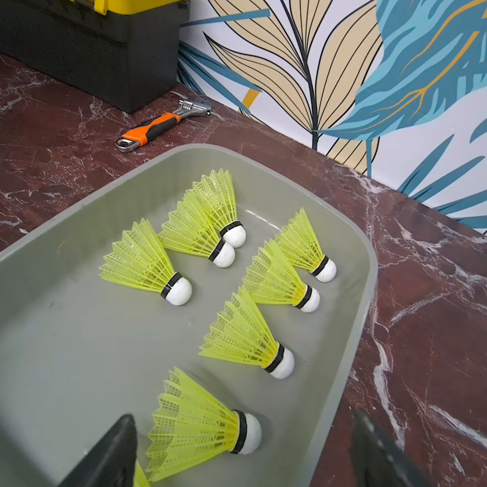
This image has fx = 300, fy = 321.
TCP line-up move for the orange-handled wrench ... 14 centimetres to the left, then 5 centimetres up
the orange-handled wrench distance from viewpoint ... 44 centimetres
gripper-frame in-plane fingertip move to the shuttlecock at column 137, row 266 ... 10 centimetres to the left, then 3 centimetres down
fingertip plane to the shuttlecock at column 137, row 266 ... 17 centimetres
